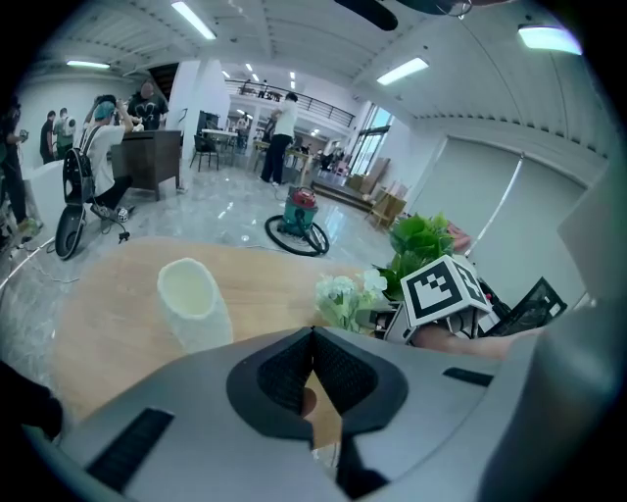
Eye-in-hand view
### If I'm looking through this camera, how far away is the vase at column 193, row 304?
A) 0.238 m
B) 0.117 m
B)

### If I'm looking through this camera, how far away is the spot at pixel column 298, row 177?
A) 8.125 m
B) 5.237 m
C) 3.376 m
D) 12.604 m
C)

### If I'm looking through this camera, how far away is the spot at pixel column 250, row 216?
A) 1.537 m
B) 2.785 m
A)

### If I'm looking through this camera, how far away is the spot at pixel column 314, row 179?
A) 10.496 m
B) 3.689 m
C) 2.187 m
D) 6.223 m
B)

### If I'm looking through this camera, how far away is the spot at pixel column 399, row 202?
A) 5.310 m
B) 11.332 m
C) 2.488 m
C)

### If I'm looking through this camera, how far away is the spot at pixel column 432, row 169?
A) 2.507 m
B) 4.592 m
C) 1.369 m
A)

